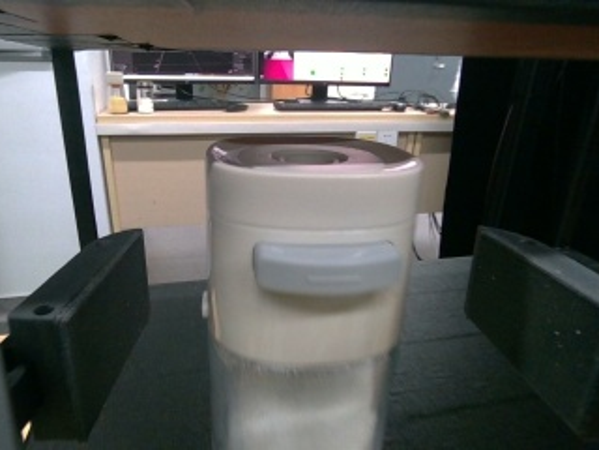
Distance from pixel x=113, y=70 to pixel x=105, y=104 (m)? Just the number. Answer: 0.27
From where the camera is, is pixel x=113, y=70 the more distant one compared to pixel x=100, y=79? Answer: yes
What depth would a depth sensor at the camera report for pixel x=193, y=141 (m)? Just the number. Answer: 1.44
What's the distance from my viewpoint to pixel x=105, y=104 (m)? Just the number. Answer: 1.38
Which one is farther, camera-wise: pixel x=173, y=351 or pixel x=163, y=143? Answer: pixel x=163, y=143
